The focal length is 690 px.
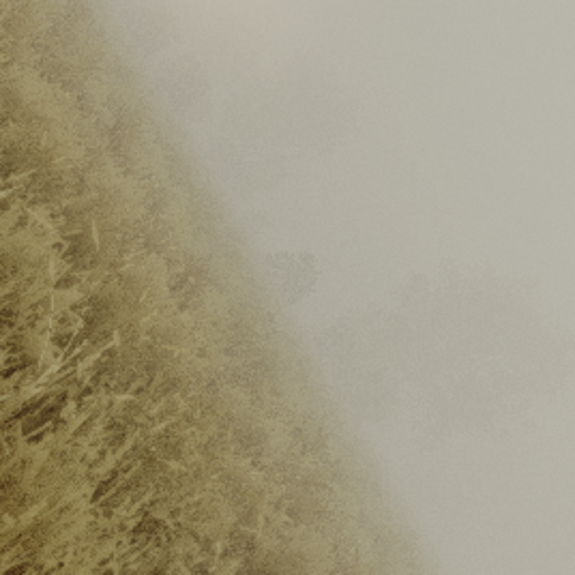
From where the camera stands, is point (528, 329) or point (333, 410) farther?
point (528, 329)

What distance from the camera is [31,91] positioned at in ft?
13.8

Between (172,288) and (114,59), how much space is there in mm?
7043

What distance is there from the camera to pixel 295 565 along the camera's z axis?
5199mm

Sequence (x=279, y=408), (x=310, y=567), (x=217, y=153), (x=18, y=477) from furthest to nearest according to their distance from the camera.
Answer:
1. (x=217, y=153)
2. (x=279, y=408)
3. (x=310, y=567)
4. (x=18, y=477)

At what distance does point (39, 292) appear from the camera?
2.56 m

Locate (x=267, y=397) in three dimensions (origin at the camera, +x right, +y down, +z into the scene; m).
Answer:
(-0.22, 1.06, 7.38)

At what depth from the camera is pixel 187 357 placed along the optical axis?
4484 millimetres

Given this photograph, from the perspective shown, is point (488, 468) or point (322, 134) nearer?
point (322, 134)

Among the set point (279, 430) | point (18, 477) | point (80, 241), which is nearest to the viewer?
point (18, 477)

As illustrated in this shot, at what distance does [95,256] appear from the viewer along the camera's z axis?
407 cm

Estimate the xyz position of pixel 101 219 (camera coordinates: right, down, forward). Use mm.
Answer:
(-1165, -440, 4268)

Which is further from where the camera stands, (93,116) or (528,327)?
(528,327)
